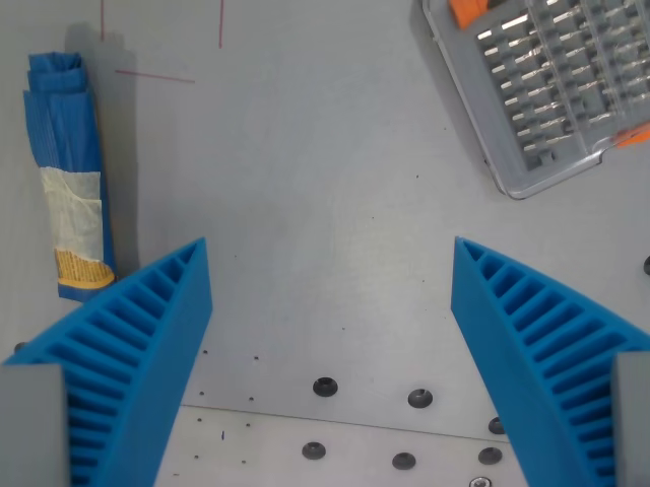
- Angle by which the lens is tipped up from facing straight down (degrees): 25 deg
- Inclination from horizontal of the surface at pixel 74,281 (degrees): 20 deg
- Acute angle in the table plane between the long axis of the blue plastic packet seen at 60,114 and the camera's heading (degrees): 3 deg
